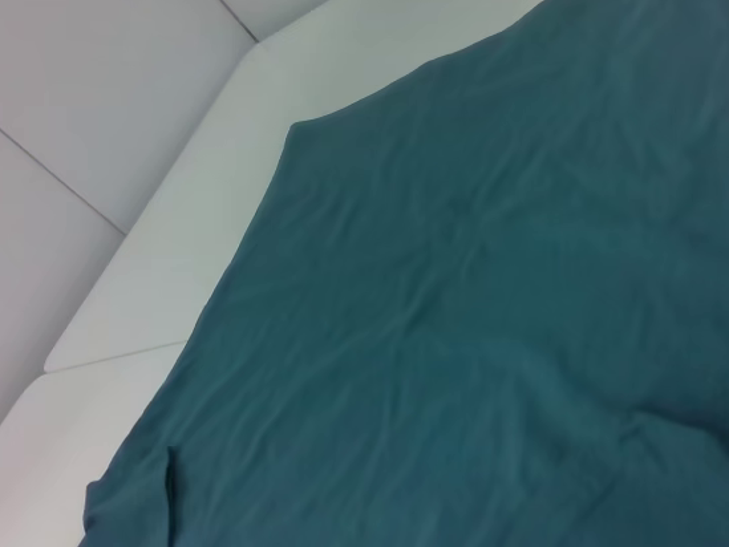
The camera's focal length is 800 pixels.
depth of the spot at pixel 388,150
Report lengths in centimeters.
about 67.5 cm
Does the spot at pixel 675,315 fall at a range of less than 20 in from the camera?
yes
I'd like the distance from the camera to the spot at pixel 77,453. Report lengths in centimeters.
about 69.6 cm
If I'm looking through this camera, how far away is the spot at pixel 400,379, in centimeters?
about 46.5 cm
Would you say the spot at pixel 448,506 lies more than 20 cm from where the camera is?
yes
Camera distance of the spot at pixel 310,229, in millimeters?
about 675 mm
